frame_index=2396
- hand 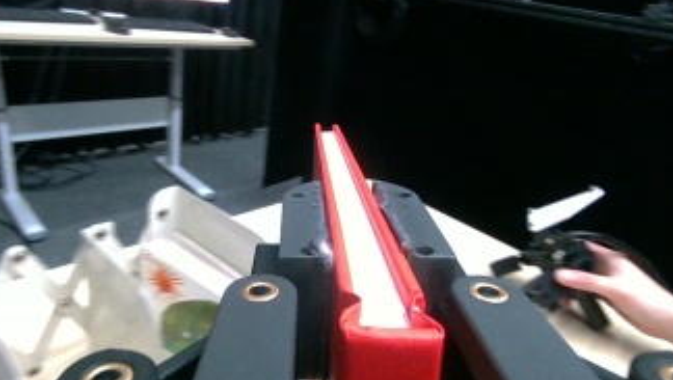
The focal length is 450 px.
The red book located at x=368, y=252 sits 7.8 cm from the camera.
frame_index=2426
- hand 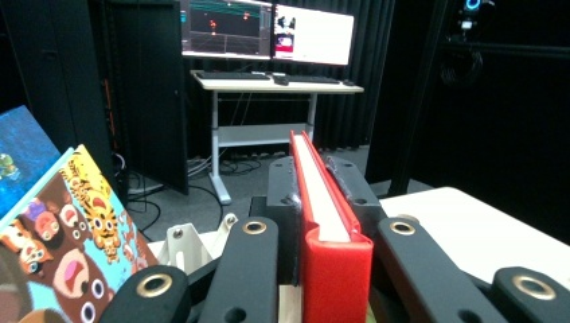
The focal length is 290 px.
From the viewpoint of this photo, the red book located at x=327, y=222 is 6.7 cm away.
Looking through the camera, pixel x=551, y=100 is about 123.0 cm away.
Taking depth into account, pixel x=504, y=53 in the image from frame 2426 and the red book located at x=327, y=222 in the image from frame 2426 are 169.7 cm apart.
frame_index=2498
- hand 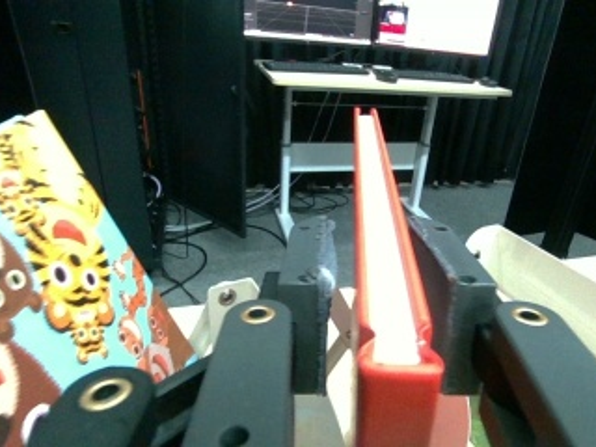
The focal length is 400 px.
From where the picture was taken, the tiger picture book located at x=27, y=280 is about 12.3 cm away.
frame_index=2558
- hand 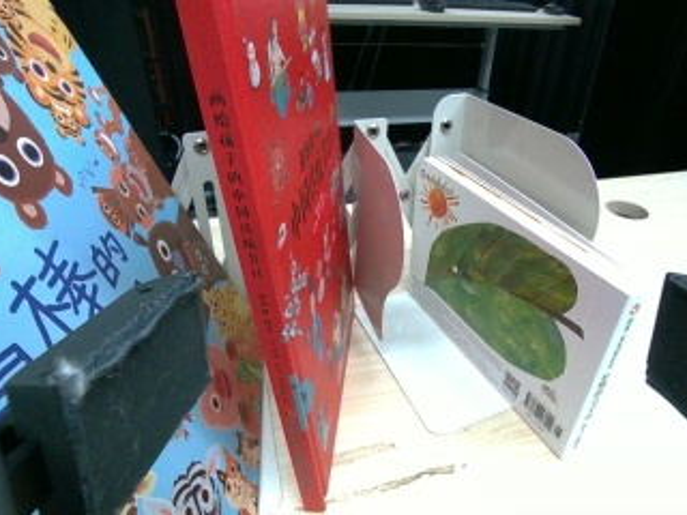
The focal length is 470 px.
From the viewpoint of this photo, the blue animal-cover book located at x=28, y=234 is 16.5 cm away.
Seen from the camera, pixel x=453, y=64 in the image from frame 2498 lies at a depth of 215.0 cm.
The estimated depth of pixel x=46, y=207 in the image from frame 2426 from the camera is 15.8 cm.
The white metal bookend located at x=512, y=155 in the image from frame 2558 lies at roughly 27.7 cm from the camera.
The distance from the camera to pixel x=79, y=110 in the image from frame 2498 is 121.1 cm.
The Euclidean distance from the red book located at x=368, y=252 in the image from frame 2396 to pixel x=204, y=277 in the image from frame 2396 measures 30.5 cm.
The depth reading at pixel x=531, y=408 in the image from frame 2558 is 28.5 cm.
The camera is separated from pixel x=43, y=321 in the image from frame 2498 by 12.3 cm.
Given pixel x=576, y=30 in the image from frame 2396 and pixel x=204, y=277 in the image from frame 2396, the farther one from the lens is pixel x=576, y=30 in the image from frame 2396.
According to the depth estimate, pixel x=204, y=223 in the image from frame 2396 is 34.9 cm from the camera.
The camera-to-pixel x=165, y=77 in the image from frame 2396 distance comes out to 223.5 cm.
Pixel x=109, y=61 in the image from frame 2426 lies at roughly 169.6 cm from the camera.
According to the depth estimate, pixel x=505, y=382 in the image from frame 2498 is 6.2 cm from the camera.
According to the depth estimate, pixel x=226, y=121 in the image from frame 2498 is 149.2 cm from the camera.
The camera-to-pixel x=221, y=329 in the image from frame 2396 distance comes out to 6.1 cm.
